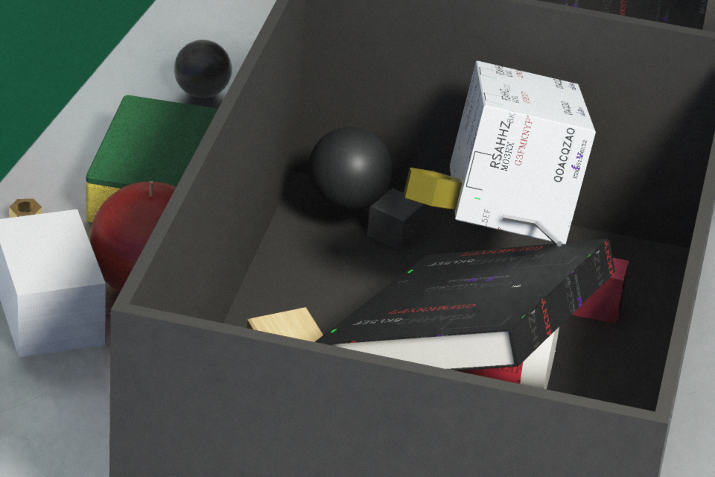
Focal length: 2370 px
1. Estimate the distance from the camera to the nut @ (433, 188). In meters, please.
1.44m
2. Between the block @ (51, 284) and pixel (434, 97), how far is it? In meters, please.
0.30m
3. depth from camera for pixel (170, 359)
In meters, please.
1.27m
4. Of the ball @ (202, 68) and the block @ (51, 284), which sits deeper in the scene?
the ball
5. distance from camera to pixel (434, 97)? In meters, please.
1.61m
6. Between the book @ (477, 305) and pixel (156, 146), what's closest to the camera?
the book @ (477, 305)
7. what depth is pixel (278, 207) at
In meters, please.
1.63m
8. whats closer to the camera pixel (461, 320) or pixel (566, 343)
pixel (461, 320)
